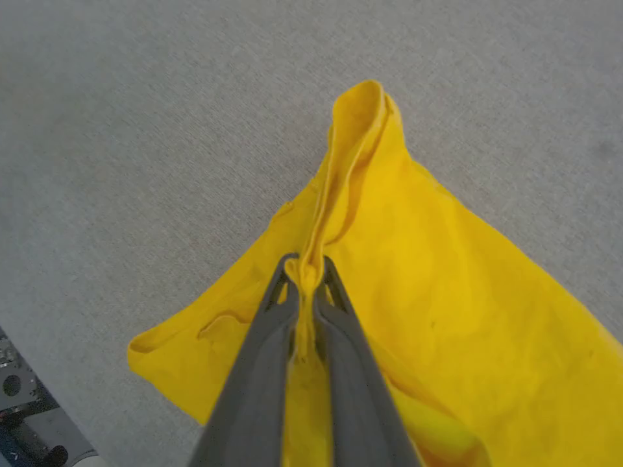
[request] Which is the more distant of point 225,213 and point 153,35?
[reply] point 153,35
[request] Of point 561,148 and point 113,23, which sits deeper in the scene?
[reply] point 113,23
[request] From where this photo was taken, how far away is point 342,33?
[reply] 21.1 cm
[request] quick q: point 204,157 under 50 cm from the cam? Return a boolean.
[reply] true
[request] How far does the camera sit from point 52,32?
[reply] 22.2 cm
